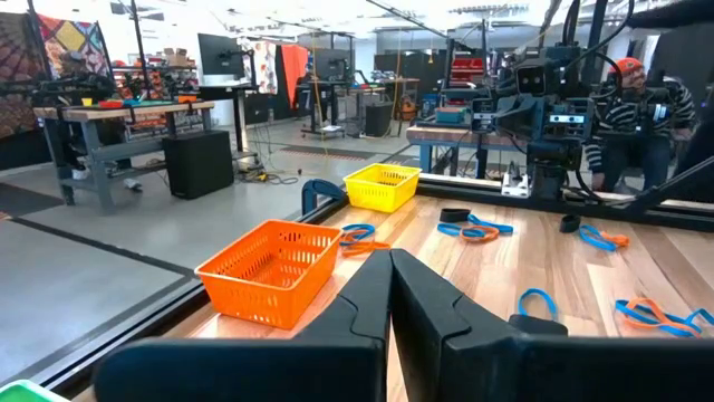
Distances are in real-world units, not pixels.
Please give distance of pixel (314,30) from pixel (78,237). Roughly is fine.
Answer:
Approximately 3.6 metres.
Please compute the straight-line distance between pixel (64,27) and pixel (428,79). Roughly is fine.
Answer:
Approximately 4.0 metres.
Measure the straight-line distance from pixel (404,306) to pixel (261,245). Roughly is fine.
Answer:
Approximately 0.4 metres.
Is the distance from the camera to pixel (78,237) smaller than the distance from the camera to pixel (64,27)?
Answer:
Yes.
Pixel (261,245) is how far from the camera? Roughly is fine.
Answer:
Approximately 0.5 metres.
Pixel (404,306) and pixel (109,20): which is further from the camera?
Answer:
Pixel (109,20).
Where along the depth axis is pixel (428,79), counting from the camera? Roughly is fine.
Answer:
Approximately 5.0 metres.
the depth at pixel (314,30)? Roughly is fine.
Answer:
Approximately 4.8 metres.
